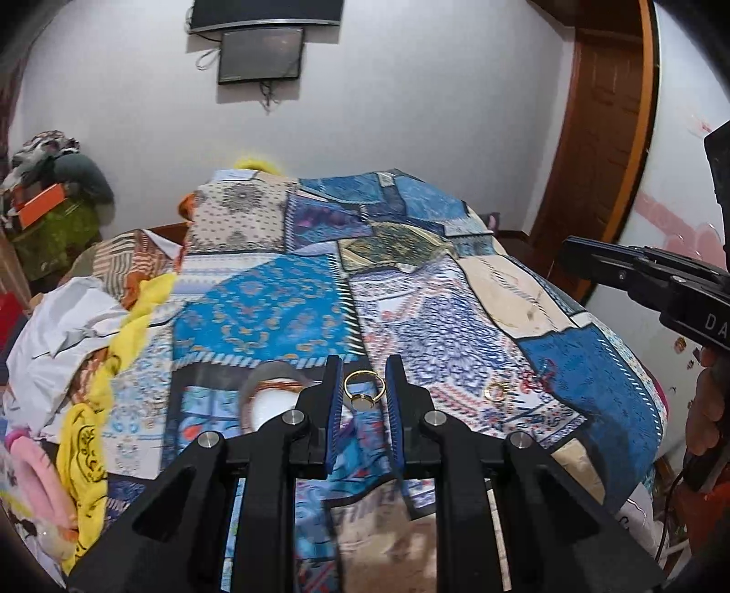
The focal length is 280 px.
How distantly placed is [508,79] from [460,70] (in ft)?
1.313

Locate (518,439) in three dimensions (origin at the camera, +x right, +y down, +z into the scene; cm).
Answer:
(4.3, 4.1, 6.3)

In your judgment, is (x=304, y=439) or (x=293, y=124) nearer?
(x=304, y=439)

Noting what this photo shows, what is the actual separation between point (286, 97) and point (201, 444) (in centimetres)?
148.3

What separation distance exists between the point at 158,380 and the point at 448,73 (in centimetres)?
179.7

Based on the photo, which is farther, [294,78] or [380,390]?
[294,78]

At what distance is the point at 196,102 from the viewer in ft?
3.092

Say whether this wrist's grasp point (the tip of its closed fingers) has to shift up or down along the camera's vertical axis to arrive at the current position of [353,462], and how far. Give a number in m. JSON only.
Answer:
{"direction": "down", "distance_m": 0.104}

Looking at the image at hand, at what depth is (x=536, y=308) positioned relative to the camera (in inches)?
13.76

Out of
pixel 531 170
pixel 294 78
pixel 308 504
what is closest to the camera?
pixel 308 504

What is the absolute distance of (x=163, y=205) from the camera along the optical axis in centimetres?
119.0

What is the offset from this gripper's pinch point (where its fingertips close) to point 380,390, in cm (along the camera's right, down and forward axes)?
(1.4, 5.8, 12.9)

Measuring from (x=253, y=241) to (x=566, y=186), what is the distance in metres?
2.103

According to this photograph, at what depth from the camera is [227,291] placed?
0.331 metres

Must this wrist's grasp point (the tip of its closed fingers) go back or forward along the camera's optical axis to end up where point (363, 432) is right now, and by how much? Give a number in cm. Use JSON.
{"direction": "forward", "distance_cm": 9.3}

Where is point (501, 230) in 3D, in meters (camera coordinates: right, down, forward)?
(1.113, -0.521, 2.075)

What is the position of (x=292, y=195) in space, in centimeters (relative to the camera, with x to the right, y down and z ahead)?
(-18.4, -24.9, 65.8)

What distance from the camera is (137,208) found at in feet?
3.694

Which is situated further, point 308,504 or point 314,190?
point 314,190

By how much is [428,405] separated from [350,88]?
4.991 feet

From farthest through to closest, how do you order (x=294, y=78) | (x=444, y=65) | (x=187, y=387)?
(x=444, y=65)
(x=294, y=78)
(x=187, y=387)

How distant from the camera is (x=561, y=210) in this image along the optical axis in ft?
5.446

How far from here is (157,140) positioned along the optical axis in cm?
97.0

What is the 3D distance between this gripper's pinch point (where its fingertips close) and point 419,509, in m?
0.107

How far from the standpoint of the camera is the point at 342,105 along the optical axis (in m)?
1.199

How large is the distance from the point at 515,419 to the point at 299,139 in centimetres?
146.9

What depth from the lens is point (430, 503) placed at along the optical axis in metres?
0.139
